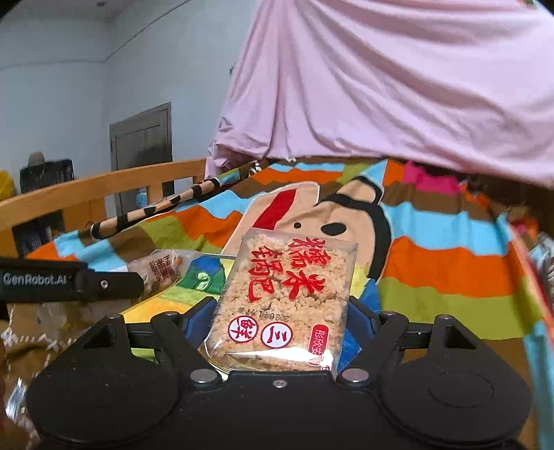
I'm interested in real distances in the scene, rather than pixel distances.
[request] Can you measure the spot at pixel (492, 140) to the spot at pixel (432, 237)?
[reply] 28.7 cm
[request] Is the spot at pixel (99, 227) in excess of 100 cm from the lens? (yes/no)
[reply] no
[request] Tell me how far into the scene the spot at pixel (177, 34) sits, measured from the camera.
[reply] 114.2 cm
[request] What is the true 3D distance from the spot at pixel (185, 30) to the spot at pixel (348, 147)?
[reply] 136.5 cm
